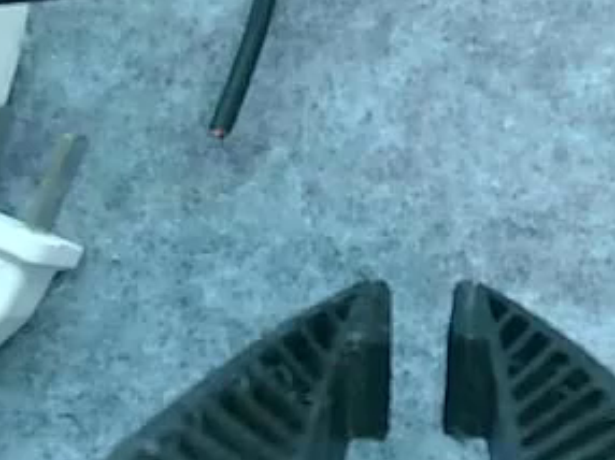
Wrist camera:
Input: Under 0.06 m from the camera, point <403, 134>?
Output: Nope
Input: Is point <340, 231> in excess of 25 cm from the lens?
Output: Nope
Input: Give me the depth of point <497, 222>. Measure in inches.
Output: It's roughly 5.4 in from the lens.
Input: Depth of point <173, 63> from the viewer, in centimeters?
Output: 15.0 cm or so.
